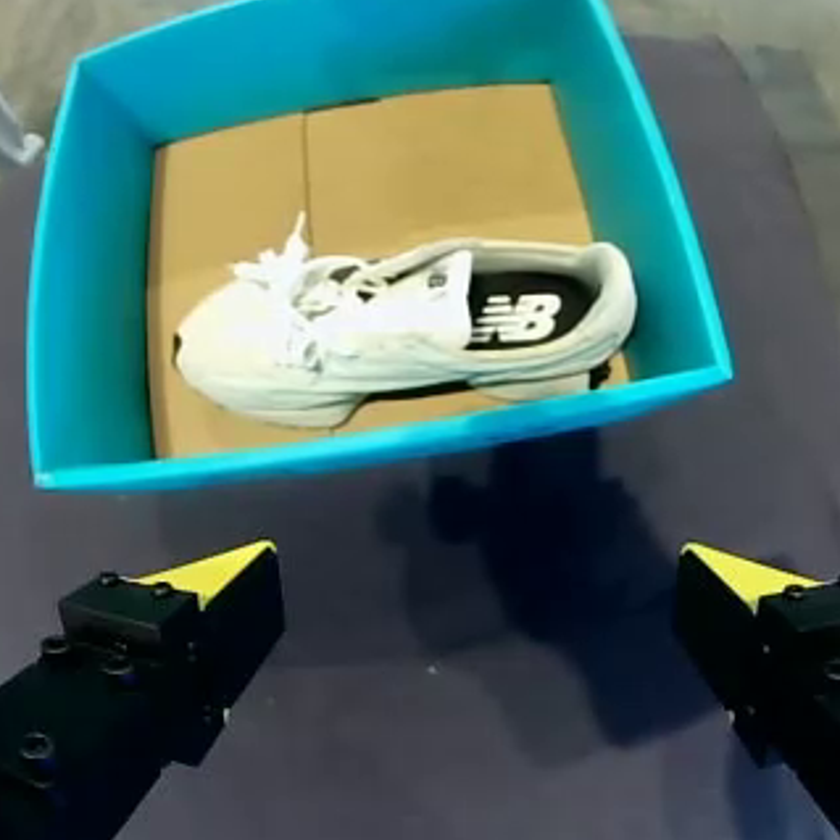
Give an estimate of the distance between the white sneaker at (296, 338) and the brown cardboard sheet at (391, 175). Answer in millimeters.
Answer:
178 mm.
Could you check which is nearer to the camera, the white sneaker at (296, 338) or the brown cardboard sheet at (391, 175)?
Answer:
The white sneaker.
